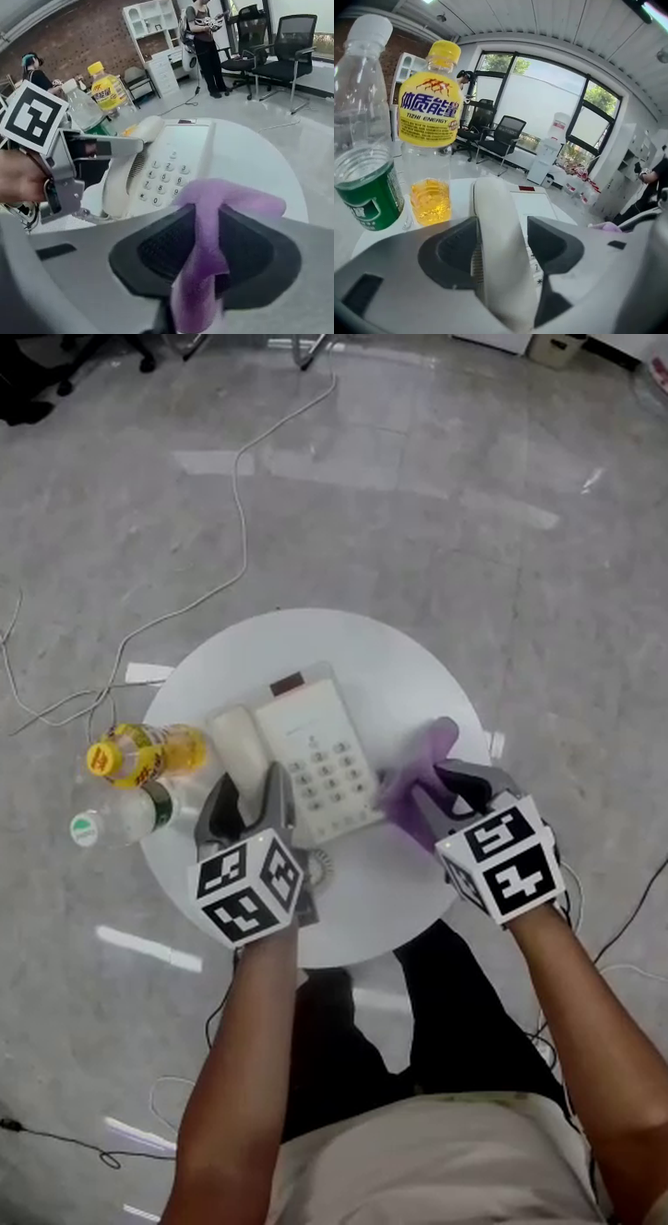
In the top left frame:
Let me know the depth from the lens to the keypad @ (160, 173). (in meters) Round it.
Estimated at 0.24 m.
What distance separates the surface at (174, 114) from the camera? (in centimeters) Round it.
195 cm from the camera.
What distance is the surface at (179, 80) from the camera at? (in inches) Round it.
About 119 in from the camera.
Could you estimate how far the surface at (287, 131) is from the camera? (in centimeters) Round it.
It's about 91 cm away.
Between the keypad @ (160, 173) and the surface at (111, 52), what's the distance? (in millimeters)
Around 3325 mm, point to point.
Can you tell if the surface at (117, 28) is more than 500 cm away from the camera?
no
